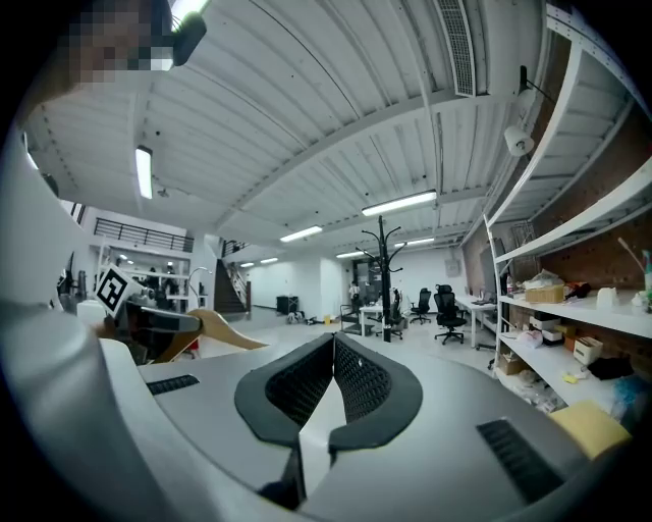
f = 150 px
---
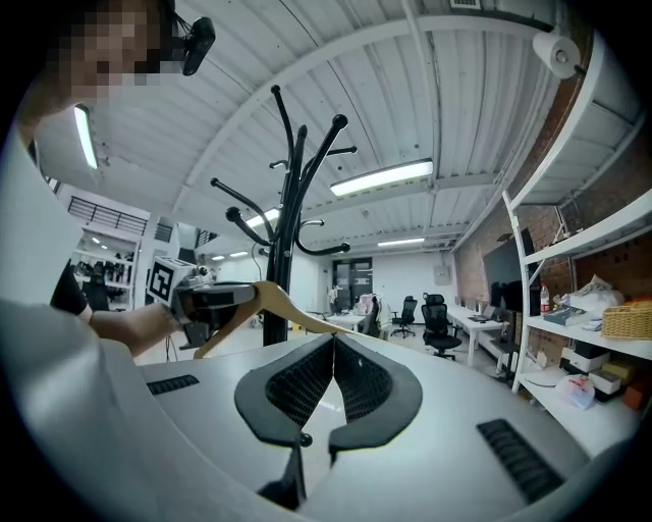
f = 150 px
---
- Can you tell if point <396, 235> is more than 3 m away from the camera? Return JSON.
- {"estimate": true}
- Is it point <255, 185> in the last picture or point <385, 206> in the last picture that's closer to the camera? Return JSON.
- {"estimate": "point <255, 185> in the last picture"}
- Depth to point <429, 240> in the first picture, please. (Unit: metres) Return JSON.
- {"estimate_m": 4.04}
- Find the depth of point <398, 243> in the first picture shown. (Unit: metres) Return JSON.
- {"estimate_m": 4.60}
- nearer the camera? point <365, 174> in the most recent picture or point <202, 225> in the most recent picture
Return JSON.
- {"estimate": "point <365, 174> in the most recent picture"}
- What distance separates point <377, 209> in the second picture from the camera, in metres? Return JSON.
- {"estimate_m": 3.00}
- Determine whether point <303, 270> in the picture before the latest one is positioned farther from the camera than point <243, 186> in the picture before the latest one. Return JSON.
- {"estimate": true}
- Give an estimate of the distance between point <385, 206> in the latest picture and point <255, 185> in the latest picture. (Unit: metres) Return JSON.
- {"estimate_m": 2.41}
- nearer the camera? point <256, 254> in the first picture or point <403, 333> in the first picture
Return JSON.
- {"estimate": "point <403, 333> in the first picture"}
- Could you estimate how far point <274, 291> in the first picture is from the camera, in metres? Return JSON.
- {"estimate_m": 5.91}
